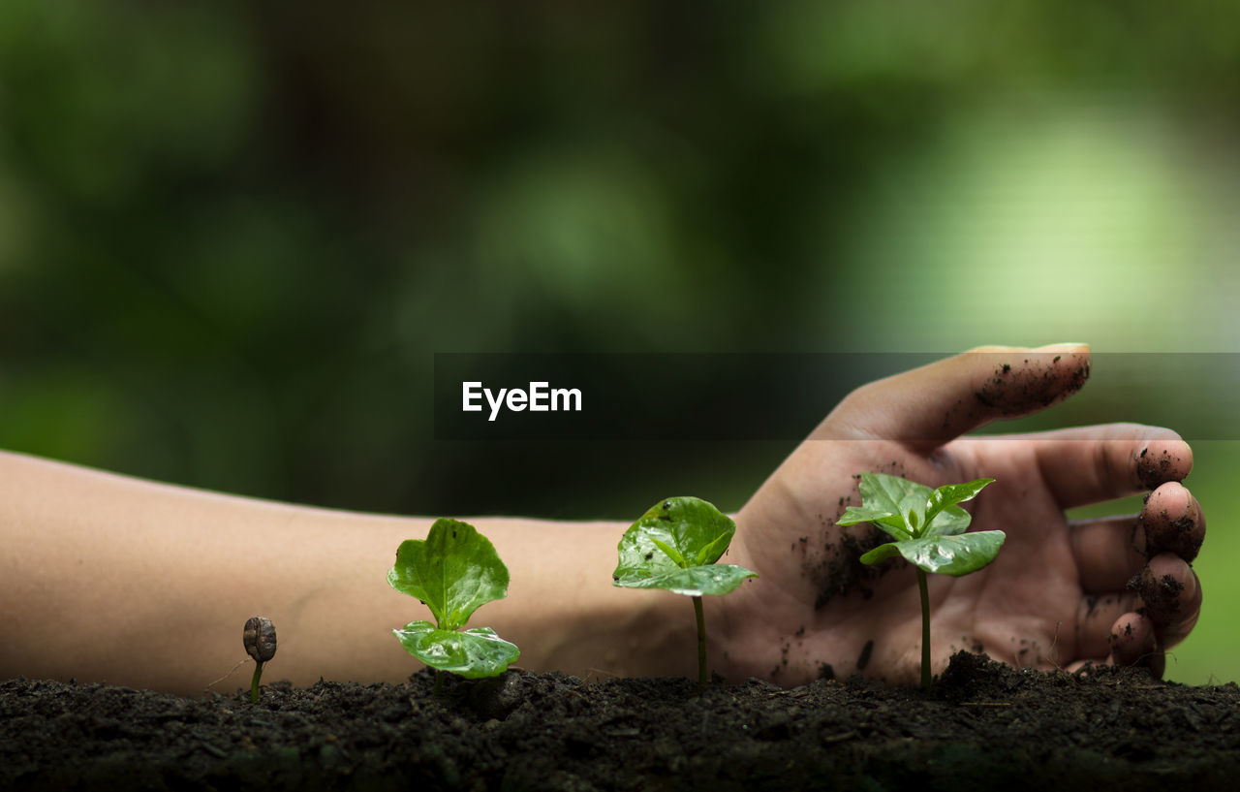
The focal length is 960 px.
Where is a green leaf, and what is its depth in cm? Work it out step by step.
Pixel: (943, 553)
Endpoints: (860, 557), (1002, 545)
Apparent span = √((1002 - 860)² + (557 - 545)²) = 143 px
True span ≈ 3.7 cm
Distance from the camera = focal length × true span / apparent span = 960 × 3.7 / 143 = 24.8 cm
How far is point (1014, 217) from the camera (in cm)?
39.5
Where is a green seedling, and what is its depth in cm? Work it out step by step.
Pixel: (925, 533)
Endpoints: (883, 473), (955, 575)
Apparent span = √((955 - 883)² + (575 - 473)²) = 125 px
True span ≈ 3.6 cm
Distance from the camera = focal length × true span / apparent span = 960 × 3.6 / 125 = 27.6 cm
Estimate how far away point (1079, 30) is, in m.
0.40
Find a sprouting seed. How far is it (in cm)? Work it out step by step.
Pixel: (258, 649)
Endpoints: (255, 703), (261, 616)
Apparent span = √((261 - 255)² + (703 - 616)²) = 87 px
True span ≈ 2.4 cm
Distance from the camera = focal length × true span / apparent span = 960 × 2.4 / 87 = 26.5 cm
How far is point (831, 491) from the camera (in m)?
0.35
